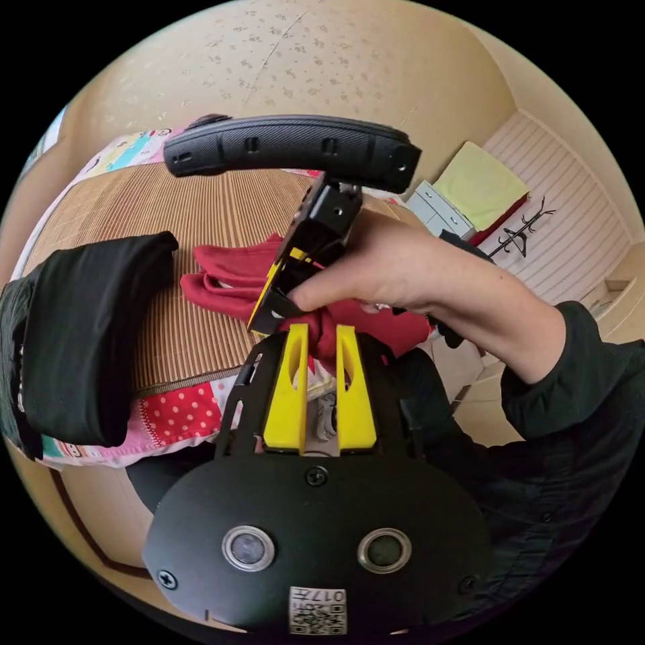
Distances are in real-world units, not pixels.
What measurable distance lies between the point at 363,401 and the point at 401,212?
4.245 ft

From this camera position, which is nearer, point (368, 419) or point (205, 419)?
point (368, 419)

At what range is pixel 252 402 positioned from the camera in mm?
73

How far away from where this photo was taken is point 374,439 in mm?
62

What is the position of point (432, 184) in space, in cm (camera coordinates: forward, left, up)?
(167.0, -130.4, 175.8)

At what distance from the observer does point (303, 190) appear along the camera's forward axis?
605mm

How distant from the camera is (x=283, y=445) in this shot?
0.060 m

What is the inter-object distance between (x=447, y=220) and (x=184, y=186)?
7.329ft

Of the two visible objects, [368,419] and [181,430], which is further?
[181,430]

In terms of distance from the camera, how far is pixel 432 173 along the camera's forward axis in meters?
1.523

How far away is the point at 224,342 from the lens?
0.841 ft

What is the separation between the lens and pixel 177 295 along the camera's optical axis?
0.825 feet

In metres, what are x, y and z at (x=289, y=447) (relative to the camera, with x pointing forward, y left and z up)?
(0.060, 0.012, -0.042)

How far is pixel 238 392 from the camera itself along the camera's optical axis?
0.250 ft

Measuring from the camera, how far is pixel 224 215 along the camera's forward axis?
0.372 metres

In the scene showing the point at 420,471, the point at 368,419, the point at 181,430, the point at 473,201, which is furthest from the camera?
the point at 473,201

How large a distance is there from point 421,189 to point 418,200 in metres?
0.146

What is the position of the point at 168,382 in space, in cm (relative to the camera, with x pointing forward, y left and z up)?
(19.7, 20.9, -7.1)

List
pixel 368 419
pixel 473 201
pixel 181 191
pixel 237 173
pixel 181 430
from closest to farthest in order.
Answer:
pixel 368 419
pixel 181 430
pixel 181 191
pixel 237 173
pixel 473 201

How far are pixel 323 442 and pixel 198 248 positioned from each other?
2.899ft

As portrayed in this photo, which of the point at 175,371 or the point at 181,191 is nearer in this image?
the point at 175,371

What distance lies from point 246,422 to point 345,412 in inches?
1.55

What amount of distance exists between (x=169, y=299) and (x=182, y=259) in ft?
0.294
